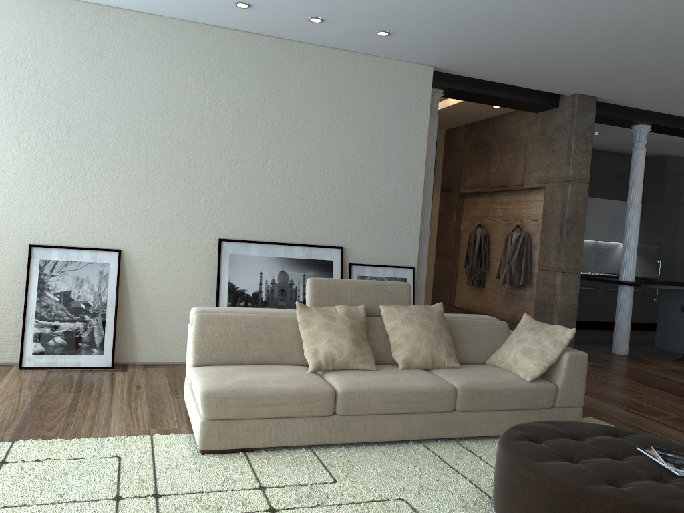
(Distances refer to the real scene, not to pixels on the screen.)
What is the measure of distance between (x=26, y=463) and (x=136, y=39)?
3514 mm

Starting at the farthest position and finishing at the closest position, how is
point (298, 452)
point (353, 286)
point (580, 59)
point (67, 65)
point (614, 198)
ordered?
1. point (614, 198)
2. point (580, 59)
3. point (67, 65)
4. point (353, 286)
5. point (298, 452)

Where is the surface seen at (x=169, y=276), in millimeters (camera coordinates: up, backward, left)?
(-179, -5196, 1509)

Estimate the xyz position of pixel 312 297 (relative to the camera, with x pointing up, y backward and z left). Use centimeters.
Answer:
(-28, -407, 20)

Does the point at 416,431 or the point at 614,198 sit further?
the point at 614,198

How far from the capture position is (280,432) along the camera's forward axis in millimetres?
3317

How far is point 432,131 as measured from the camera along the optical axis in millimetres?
6418

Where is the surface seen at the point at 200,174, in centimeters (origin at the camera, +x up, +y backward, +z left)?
(72, -523, 125)

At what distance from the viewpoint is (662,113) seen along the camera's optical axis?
23.9 feet

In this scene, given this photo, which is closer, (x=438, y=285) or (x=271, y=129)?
(x=271, y=129)

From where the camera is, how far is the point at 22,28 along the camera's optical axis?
15.4 feet

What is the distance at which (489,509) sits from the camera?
2795 mm

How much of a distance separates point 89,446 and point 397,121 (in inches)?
158

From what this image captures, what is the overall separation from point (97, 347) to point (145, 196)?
1.33 m

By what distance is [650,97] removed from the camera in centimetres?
645

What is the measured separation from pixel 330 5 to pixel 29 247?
10.1 ft

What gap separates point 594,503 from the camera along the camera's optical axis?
2254 mm

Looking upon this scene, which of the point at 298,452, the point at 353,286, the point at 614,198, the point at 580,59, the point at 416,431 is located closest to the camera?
the point at 298,452

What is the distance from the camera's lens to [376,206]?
19.0ft

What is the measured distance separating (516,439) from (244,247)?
322 centimetres

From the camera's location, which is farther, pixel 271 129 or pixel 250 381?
pixel 271 129

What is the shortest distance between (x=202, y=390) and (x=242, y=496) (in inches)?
26.0

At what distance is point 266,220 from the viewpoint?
215 inches
